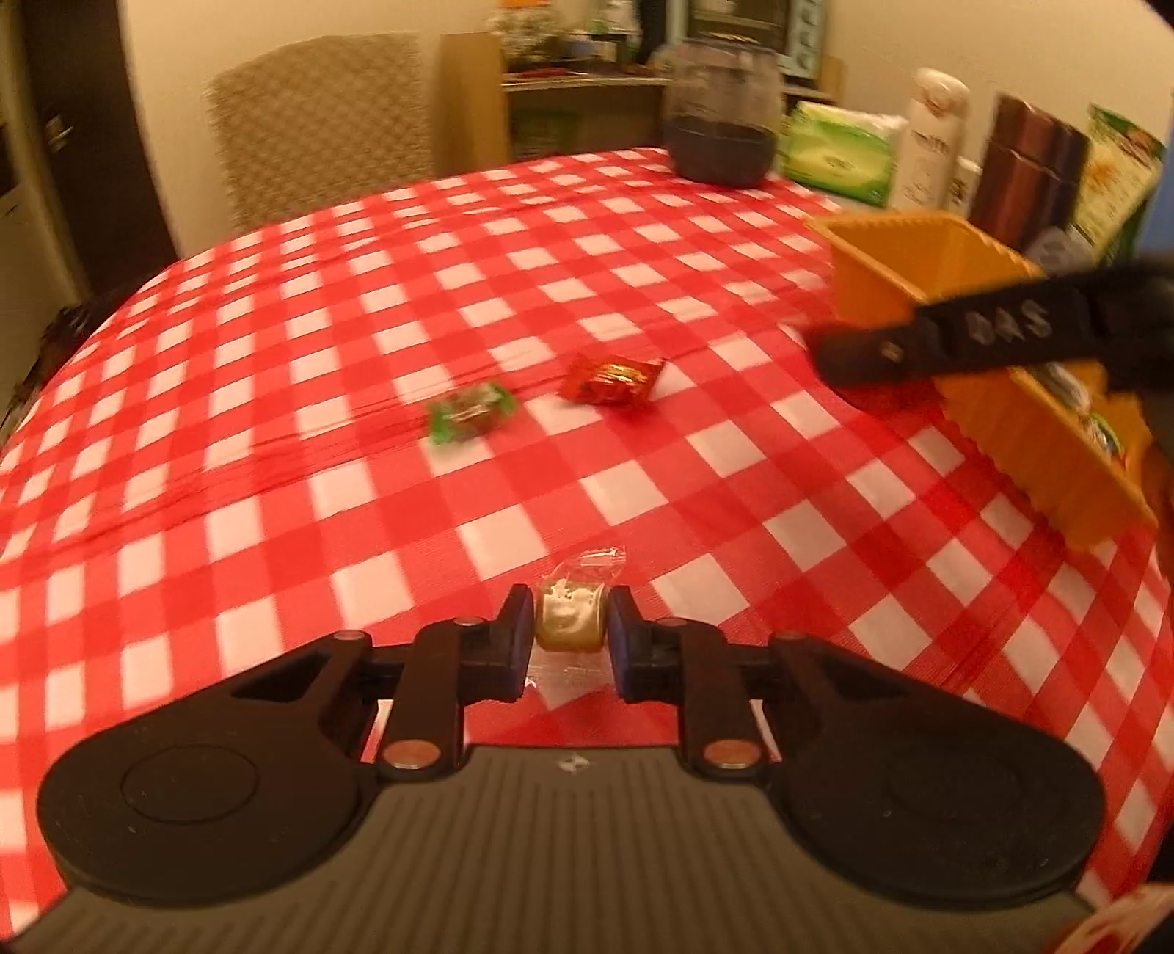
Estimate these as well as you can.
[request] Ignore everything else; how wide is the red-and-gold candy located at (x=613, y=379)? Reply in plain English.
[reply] Around 2.5 cm across.
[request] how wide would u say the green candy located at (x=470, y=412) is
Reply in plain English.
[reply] It measures about 2.4 cm.
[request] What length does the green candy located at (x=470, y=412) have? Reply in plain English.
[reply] It's about 4.2 cm long.
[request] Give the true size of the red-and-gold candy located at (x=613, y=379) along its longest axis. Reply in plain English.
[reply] around 4.4 cm
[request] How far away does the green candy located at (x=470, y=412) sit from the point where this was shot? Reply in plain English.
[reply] The green candy located at (x=470, y=412) sits about 24.4 cm away.
